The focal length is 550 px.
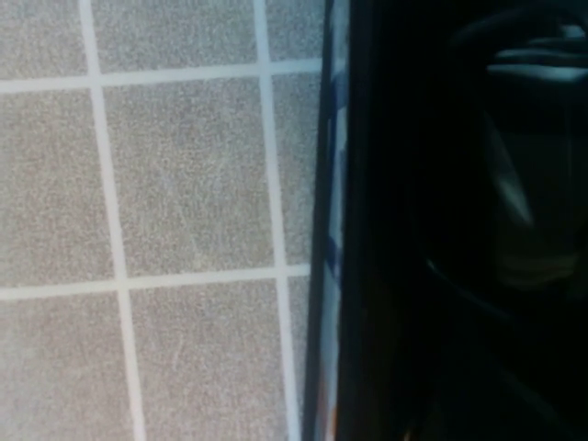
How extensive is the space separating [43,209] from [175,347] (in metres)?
0.045

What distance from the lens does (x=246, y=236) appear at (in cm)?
13.2

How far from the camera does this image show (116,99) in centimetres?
12.6

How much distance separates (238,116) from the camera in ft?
0.415

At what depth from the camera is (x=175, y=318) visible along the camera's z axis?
135 mm

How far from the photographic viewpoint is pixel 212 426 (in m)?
0.140

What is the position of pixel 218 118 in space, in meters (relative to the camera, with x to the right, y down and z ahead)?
(-0.016, -0.025, 0.126)

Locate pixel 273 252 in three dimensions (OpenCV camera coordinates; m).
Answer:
(-0.003, 0.006, 0.133)

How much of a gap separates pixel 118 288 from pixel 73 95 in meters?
0.046

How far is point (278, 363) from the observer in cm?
13.8

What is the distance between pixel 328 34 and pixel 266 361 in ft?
0.260

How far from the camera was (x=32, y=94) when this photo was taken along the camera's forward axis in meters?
0.125

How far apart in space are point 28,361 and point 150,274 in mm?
38

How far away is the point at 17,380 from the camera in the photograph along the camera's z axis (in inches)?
5.42

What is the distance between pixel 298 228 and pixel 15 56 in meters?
0.074

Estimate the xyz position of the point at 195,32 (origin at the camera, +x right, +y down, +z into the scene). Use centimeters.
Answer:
(-2.0, -4.3, 12.3)

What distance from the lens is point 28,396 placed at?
0.138 m

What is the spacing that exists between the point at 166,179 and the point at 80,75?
0.029 metres
